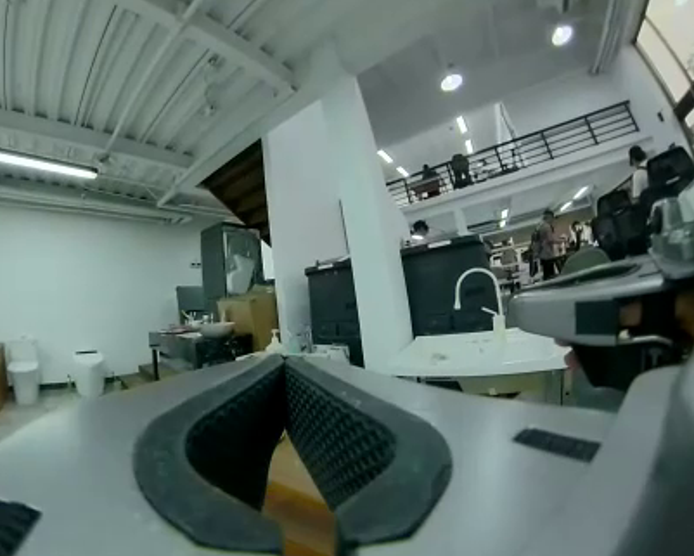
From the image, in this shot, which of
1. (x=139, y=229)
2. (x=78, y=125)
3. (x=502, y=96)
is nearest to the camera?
(x=78, y=125)

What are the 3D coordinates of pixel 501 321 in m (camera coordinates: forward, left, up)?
(1.233, -0.732, -0.217)

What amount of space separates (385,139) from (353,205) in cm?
499.4

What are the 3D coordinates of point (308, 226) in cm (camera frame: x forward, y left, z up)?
(244.2, 35.3, 49.3)

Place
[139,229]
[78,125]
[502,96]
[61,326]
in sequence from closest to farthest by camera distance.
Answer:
1. [78,125]
2. [61,326]
3. [139,229]
4. [502,96]

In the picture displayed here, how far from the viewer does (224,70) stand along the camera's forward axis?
1.460 metres

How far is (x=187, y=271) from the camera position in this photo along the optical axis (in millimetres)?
3873

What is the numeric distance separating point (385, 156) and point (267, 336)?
17.859 ft

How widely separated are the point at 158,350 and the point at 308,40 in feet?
9.604

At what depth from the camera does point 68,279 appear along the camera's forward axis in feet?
7.281

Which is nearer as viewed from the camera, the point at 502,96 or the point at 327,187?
the point at 327,187

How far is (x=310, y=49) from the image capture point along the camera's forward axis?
151.3cm

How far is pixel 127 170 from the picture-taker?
2.324 m

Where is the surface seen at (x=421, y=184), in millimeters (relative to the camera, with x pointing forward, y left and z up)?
(6449, -1948, 2292)

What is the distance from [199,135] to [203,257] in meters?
1.411

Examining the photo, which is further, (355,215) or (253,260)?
(253,260)

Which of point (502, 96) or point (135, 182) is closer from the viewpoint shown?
point (135, 182)

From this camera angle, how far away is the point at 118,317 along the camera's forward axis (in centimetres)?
282.1

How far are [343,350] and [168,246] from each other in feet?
12.017

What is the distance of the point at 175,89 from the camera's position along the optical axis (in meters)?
1.480

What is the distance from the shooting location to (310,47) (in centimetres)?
149.3

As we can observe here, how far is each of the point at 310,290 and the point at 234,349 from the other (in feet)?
2.389

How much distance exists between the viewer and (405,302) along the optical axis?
5.065 ft
